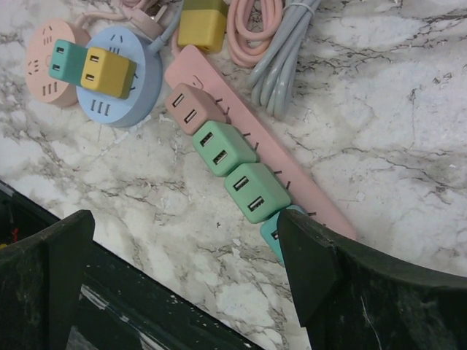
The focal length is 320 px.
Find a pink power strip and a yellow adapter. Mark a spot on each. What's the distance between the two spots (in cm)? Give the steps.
Pink power strip: at (319, 197), depth ≈ 24.8 cm
Yellow adapter: at (201, 22), depth ≈ 29.3 cm
Difference in the image plane ≈ 18.5 cm
Depth difference = 29.3 - 24.8 = 4.5 cm
Distance = sqrt(difference in the image plane^2 + depth difference^2) = sqrt(18.5^2 + 4.5^2) = 19.0 cm
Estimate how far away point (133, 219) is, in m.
0.373
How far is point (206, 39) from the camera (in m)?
0.291
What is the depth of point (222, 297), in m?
0.315
